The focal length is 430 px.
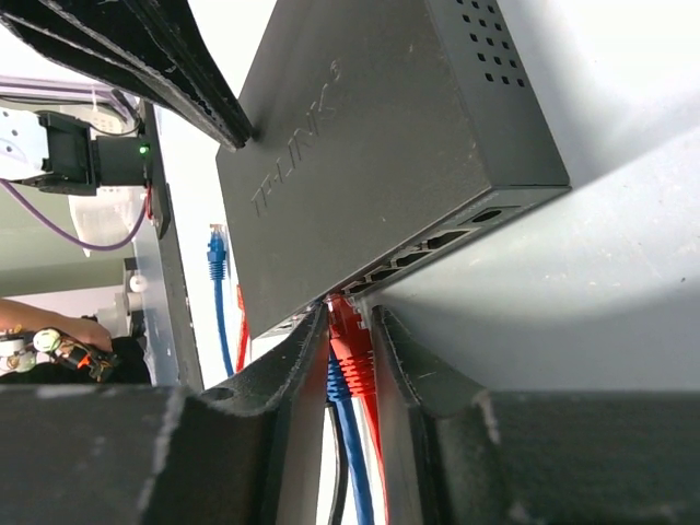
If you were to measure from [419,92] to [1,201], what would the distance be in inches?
79.20

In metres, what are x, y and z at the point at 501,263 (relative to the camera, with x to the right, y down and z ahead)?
(0.037, -0.001, 0.109)

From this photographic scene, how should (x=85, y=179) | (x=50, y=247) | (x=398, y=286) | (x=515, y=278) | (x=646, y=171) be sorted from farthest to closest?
(x=50, y=247) → (x=85, y=179) → (x=398, y=286) → (x=515, y=278) → (x=646, y=171)

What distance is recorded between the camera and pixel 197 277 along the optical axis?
16.73 inches

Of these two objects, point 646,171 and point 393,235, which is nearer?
point 646,171

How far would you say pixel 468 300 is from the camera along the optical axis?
0.392 ft

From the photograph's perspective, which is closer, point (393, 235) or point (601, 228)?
point (601, 228)

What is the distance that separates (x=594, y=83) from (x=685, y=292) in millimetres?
44

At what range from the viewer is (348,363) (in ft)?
0.489

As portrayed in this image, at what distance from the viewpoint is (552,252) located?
9.6 centimetres

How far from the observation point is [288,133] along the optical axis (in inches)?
6.03

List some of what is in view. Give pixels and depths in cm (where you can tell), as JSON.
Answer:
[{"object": "red plug", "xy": [352, 342], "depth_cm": 14.7}, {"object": "blue cable", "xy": [342, 421]}]

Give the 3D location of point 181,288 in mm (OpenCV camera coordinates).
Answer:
(-202, 26, 496)

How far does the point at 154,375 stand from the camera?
82.3 centimetres

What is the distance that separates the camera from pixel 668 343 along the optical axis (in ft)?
0.256

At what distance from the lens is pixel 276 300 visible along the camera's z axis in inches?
7.03

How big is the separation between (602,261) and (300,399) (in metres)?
0.066

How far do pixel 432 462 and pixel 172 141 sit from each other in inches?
19.64
